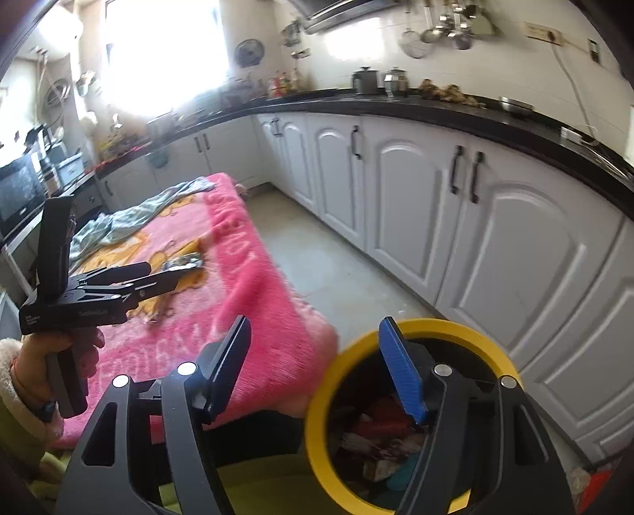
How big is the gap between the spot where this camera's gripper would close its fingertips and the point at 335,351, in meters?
0.16

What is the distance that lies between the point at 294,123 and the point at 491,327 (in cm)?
122.2

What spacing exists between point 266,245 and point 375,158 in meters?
0.84

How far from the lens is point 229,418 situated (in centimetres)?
20.3

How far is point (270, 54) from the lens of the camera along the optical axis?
5.483ft

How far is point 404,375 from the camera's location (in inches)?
3.32

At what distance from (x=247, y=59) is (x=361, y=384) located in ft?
8.31

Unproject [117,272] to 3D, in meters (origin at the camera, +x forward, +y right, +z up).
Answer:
(0.218, -0.233, -0.014)

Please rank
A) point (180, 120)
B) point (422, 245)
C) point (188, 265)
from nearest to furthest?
point (188, 265), point (422, 245), point (180, 120)

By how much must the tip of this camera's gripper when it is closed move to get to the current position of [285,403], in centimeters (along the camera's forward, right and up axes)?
(9.6, -3.3, -11.5)

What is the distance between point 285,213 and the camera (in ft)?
5.34

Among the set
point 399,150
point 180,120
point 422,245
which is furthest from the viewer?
point 180,120

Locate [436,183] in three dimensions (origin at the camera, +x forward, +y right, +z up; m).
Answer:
(0.565, 0.321, 0.204)

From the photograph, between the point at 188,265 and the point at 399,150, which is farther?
the point at 399,150

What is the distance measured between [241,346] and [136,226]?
2.158 feet

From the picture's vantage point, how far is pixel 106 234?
1.788ft

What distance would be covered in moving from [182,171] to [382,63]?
150.5 cm

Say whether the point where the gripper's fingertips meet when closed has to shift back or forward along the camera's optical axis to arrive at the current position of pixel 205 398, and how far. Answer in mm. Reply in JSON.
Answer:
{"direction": "back", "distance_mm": 62}

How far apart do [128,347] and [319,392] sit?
27.8 centimetres

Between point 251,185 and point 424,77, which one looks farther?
point 251,185

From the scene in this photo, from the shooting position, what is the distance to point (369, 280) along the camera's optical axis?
1062 mm

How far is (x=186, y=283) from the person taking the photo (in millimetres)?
352

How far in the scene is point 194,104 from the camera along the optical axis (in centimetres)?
164.4

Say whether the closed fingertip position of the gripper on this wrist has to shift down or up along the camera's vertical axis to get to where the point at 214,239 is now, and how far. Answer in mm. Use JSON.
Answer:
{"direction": "up", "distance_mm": 78}

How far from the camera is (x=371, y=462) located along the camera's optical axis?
0.30m

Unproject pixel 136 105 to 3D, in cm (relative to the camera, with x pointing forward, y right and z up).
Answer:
(134.1, -154.4, 133.7)

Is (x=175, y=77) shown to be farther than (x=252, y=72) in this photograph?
No
